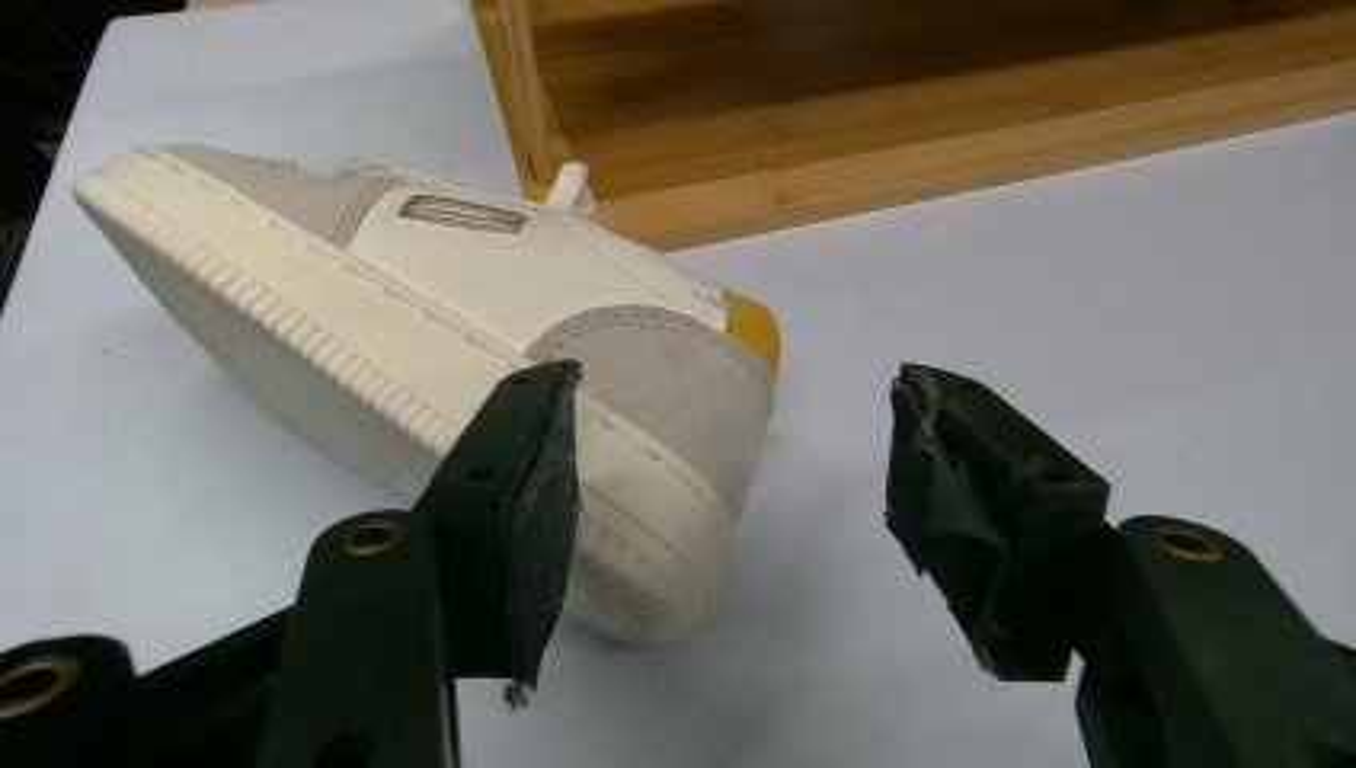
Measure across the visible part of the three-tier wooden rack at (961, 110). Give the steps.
Real size ~ 30.6 cm
Edges: (506, 124), (1287, 124)
Size in pixels = 1287 - 506 = 781 px
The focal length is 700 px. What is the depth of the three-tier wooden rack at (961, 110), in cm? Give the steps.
Depth = focal length * real size / size in pixels = 700 * 30.6 / 781 = 27.4 cm
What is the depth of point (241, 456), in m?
0.174
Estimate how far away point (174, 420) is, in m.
0.180
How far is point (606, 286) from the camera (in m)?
0.148
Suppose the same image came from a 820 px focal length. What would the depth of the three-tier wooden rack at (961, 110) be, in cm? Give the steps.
Depth = focal length * real size / size in pixels = 820 * 30.6 / 781 = 32.1 cm
